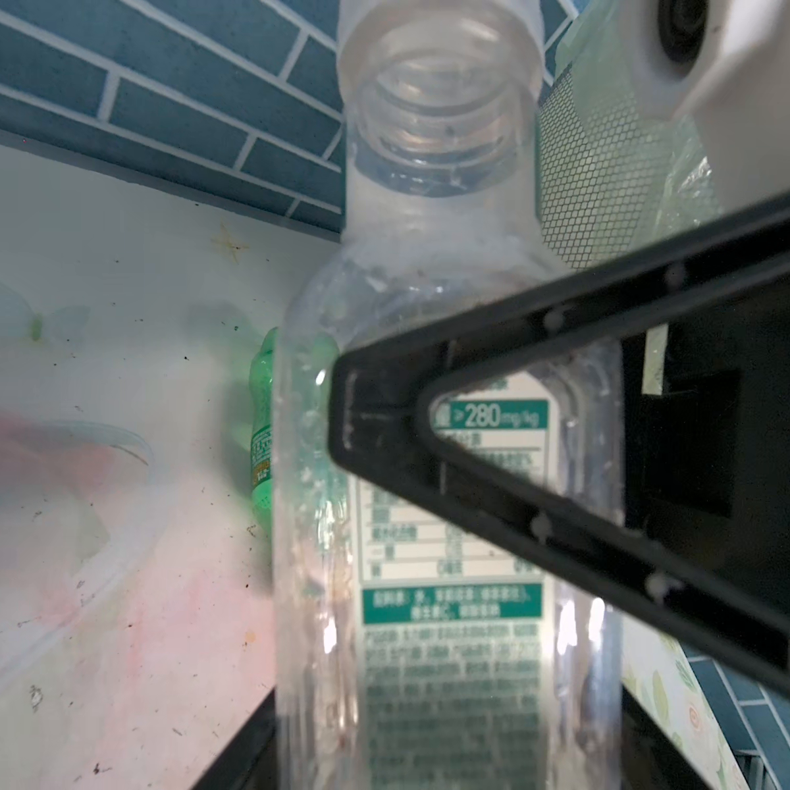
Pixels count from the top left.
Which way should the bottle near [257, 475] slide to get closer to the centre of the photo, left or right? Right
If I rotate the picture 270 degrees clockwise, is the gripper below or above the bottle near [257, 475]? Above
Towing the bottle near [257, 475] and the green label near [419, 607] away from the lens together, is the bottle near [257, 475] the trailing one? No
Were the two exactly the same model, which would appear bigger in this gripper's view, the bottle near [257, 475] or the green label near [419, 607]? The green label
